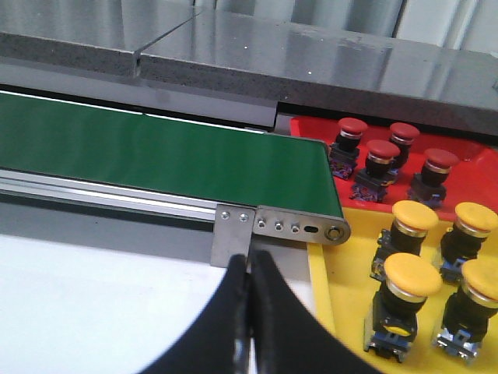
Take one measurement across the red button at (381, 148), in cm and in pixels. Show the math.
Physical span ≈ 3.5 cm
Edge pixels: (367, 146), (399, 152)
Span in the image = √((399 - 367)² + (152 - 146)²) = 33 px
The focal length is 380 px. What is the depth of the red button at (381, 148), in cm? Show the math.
Distance = focal length × physical span / span in the image = 380 × 3.5 / 33 = 40.3 cm
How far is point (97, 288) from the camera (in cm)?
31.5
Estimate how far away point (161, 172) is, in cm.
34.8
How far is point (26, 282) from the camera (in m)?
0.311
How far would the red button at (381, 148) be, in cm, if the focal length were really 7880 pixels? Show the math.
Distance = focal length × physical span / span in the image = 7880 × 3.5 / 33 = 835.8 cm
